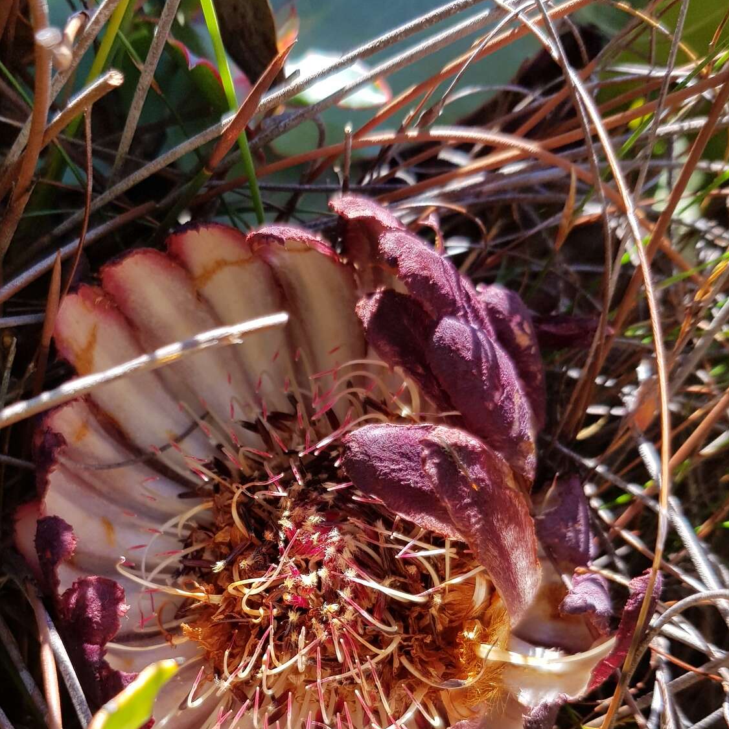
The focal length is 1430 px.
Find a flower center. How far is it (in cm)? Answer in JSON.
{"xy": [326, 590], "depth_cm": 16.6}
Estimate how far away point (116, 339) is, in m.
0.152
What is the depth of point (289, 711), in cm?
16.2
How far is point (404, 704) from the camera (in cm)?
16.1
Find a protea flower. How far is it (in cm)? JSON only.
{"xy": [315, 536], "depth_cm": 16.6}
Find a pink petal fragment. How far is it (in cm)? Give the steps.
Pixel: (444, 330)
Opposite edges: (340, 198), (534, 472)
Apparent size = sqrt((534 - 340)^2 + (472 - 198)^2) = 336 px
Real size ≈ 3.2 cm
Depth = focal length * real size / apparent size = 1430 * 3.2 / 336 = 13.6 cm
